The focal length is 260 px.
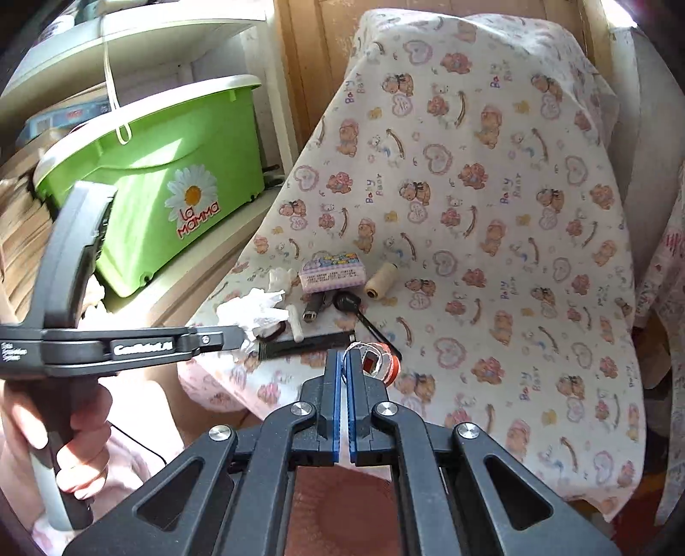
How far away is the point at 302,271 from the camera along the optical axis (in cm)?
29.5

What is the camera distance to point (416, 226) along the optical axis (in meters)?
0.32

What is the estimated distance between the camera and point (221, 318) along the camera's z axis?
0.670ft

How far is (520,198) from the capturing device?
0.24 m

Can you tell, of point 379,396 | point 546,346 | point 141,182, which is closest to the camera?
point 379,396

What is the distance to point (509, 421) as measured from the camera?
170 millimetres

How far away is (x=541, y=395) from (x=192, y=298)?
49.0 centimetres

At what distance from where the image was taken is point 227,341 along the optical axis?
180 mm

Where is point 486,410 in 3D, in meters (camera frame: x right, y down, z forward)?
(0.124, 0.105, 0.184)

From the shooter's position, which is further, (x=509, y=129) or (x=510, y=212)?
(x=510, y=212)

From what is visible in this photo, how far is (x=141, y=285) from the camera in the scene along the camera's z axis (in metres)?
0.34

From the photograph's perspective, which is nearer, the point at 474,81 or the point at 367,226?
the point at 474,81

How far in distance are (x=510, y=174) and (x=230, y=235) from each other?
43.5 cm

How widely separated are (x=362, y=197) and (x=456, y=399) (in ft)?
0.85

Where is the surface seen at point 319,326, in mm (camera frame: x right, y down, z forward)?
(-25, 42, 283)

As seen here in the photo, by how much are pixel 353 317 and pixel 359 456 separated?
8.94 inches

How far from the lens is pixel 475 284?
0.978 ft
